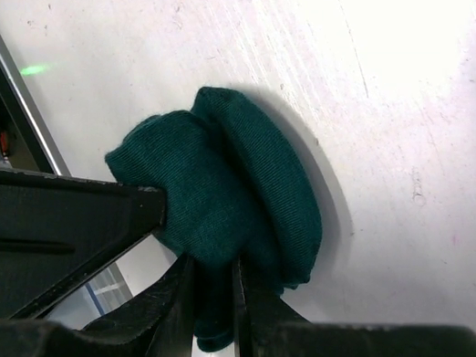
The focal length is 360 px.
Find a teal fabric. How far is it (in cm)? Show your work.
Location: (241, 200)
Opposite edges: (163, 242), (303, 171)
Size in the image = √((303 − 163)² + (242 − 171)²) = 157 px
Physical size ≈ 5.9 cm
Depth = focal length × physical size / size in the image = 360 × 5.9 / 157 = 13.5 cm
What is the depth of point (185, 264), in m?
0.120
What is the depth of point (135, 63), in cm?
17.1
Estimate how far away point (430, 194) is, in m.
0.101
